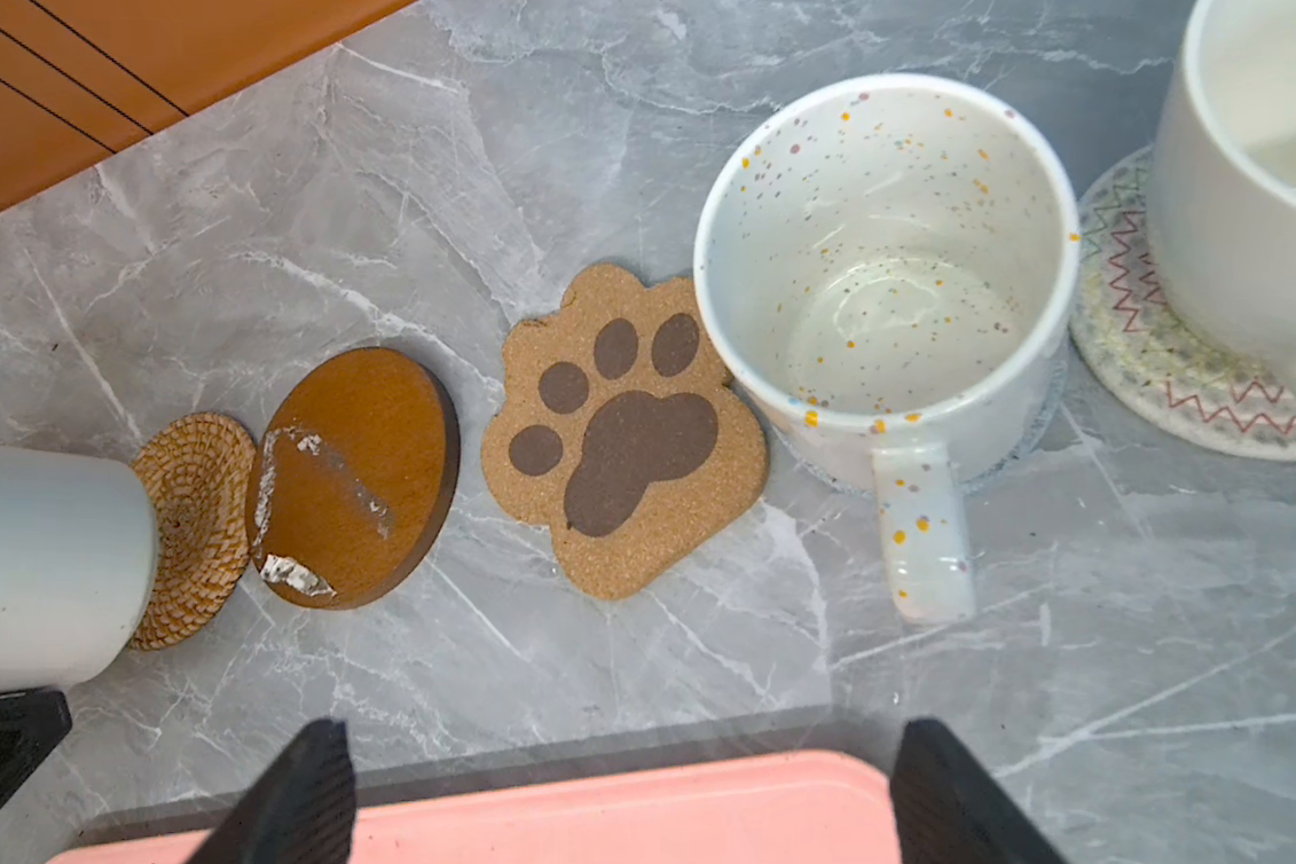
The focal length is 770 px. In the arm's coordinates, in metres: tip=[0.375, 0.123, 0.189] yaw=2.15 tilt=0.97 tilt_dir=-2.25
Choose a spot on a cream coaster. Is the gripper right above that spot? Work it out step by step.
Cream coaster: at (1206, 394)
Spot straight below the gripper: (854, 727)
Offset right in the picture ~ 0.115 m
Offset up in the picture ~ 0.084 m
Picture right, in the arm's axes = (cos(yaw), sin(yaw)) = (cos(2.15), sin(2.15)) = (-0.547, 0.837)
Picture up, in the arm's axes = (-sin(yaw), cos(yaw)) = (-0.837, -0.547)
Move = offset right * picture right + offset up * picture up = 0.115 * (-0.547, 0.837) + 0.084 * (-0.837, -0.547) = (-0.133, 0.050) m
Goal = tip + move = (0.375, 0.123) + (-0.133, 0.050) = (0.242, 0.173) m
Distance to move = sqrt((-0.133)**2 + 0.050**2) = 0.142 m
Lined up (within 0.02 m)? 0.142 >= 0.02, so no
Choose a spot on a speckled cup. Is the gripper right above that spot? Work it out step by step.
Speckled cup: at (885, 266)
Spot straight below the gripper: (854, 727)
Offset right in the picture ~ 0.031 m
Offset up in the picture ~ 0.136 m
Picture right, in the arm's axes = (cos(yaw), sin(yaw)) = (cos(2.15), sin(2.15)) = (-0.547, 0.837)
Picture up, in the arm's axes = (-sin(yaw), cos(yaw)) = (-0.837, -0.547)
Move = offset right * picture right + offset up * picture up = 0.031 * (-0.547, 0.837) + 0.136 * (-0.837, -0.547) = (-0.131, -0.048) m
Goal = tip + move = (0.375, 0.123) + (-0.131, -0.048) = (0.244, 0.075) m
Distance to move = sqrt((-0.131)**2 + (-0.048)**2) = 0.140 m
Lined up (within 0.02 m)? 0.140 >= 0.02, so no
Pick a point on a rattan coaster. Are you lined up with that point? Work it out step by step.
Rattan coaster: at (197, 462)
Spot straight below the gripper: (854, 727)
Offset right in the picture ~ -0.308 m
Offset up in the picture ~ 0.110 m
Picture right, in the arm's axes = (cos(yaw), sin(yaw)) = (cos(2.15), sin(2.15)) = (-0.547, 0.837)
Picture up, in the arm's axes = (-sin(yaw), cos(yaw)) = (-0.837, -0.547)
Move = offset right * picture right + offset up * picture up = -0.308 * (-0.547, 0.837) + 0.110 * (-0.837, -0.547) = (0.076, -0.318) m
Goal = tip + move = (0.375, 0.123) + (0.076, -0.318) = (0.451, -0.195) m
Distance to move = sqrt(0.076**2 + (-0.318)**2) = 0.327 m
Lined up (within 0.02 m)? 0.327 >= 0.02, so no
